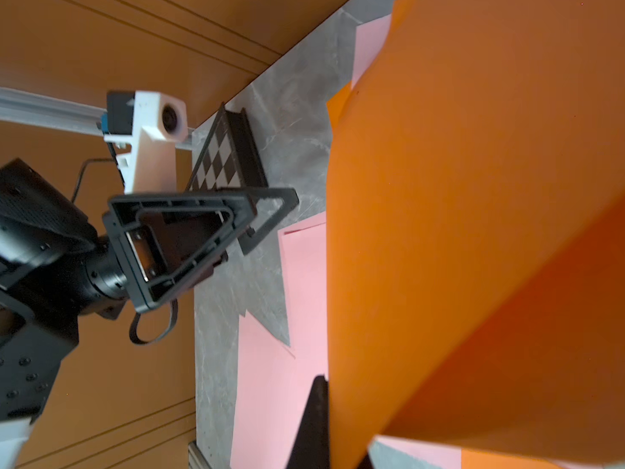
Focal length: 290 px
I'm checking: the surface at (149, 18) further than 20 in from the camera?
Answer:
no
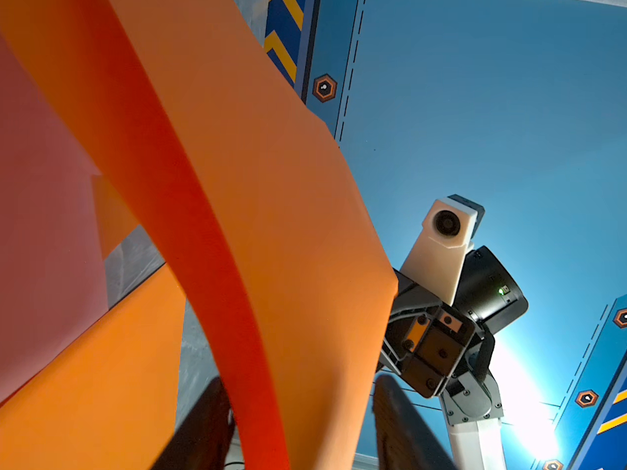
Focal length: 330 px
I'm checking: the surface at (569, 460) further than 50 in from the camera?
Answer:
no
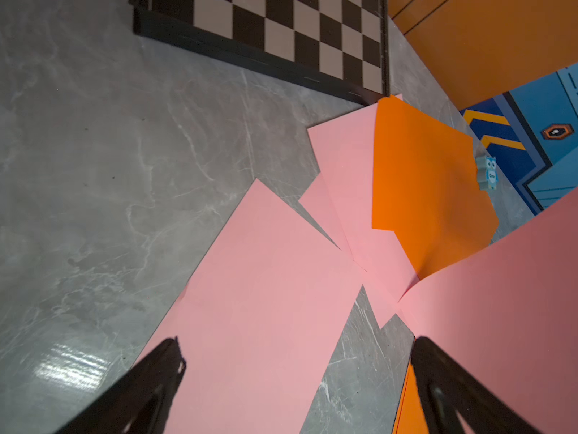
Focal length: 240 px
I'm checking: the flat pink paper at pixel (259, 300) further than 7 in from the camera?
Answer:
yes
